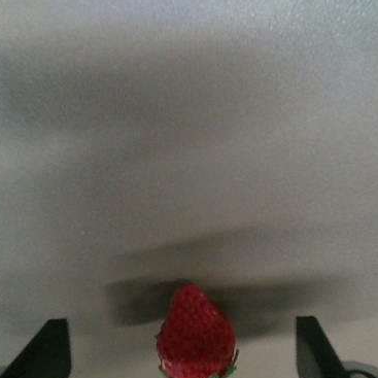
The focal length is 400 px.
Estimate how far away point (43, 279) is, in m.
0.157
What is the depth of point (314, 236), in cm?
15.1
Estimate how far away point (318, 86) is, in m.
0.132
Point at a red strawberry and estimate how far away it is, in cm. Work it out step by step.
Location: (197, 337)
Edges: (162, 324), (235, 352)
Size in pixels = sqrt((235 - 162)^2 + (352 - 324)^2) = 78 px
Physical size: about 3.0 cm
Distance = focal length * physical size / size in pixels = 400 * 3.0 / 78 = 15.4 cm
